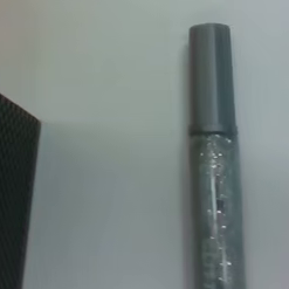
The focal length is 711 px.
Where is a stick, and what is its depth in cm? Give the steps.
Position in the image: (216, 191)
Edges: (191, 195), (241, 193)
Apparent span = √((241 - 191)² + (195 - 193)²) = 50 px
Physical span ≈ 1.4 cm
Distance from the camera = focal length · physical span / apparent span = 711 · 1.4 / 50 = 19.9 cm
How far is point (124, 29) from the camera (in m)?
0.223
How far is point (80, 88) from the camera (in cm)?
22.2
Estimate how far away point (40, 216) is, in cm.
21.6
